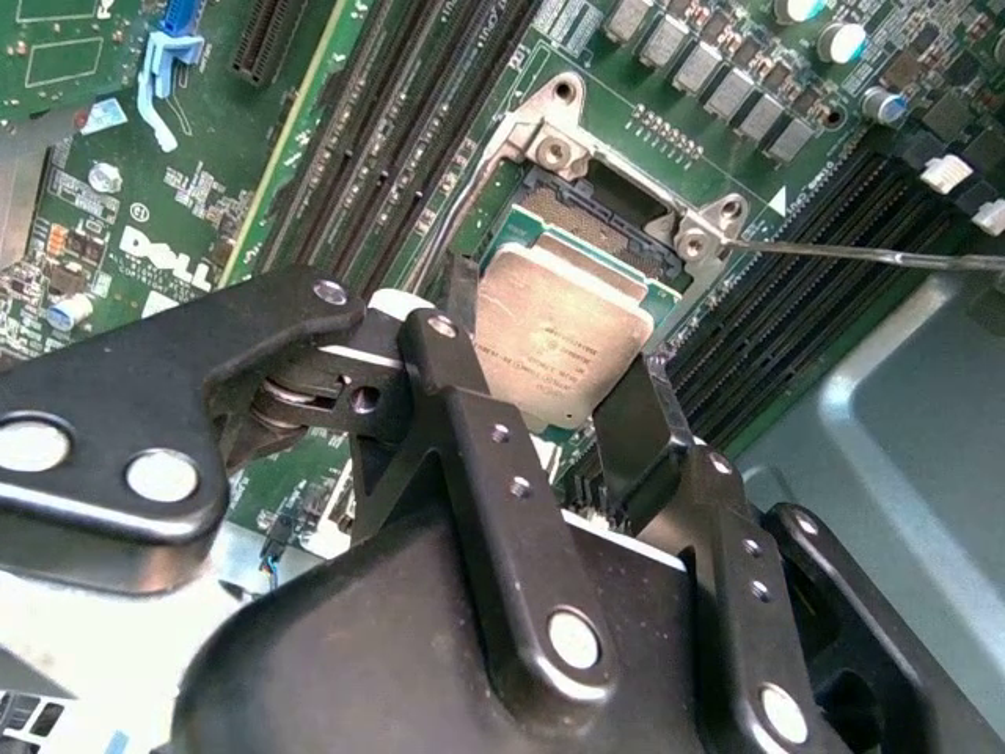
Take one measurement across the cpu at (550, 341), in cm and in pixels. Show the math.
True span ≈ 3.9 cm
Edges: (476, 297), (616, 381)
Apparent span = √((616 - 476)² + (381 - 297)²) = 163 px
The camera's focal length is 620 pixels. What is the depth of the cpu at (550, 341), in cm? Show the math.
Depth = focal length × true span / apparent span = 620 × 3.9 / 163 = 14.8 cm
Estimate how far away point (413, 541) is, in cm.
6.9
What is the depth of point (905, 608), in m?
0.146
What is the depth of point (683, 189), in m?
0.167
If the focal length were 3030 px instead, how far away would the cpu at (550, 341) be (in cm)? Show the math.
Depth = focal length × true span / apparent span = 3030 × 3.9 / 163 = 72.5 cm
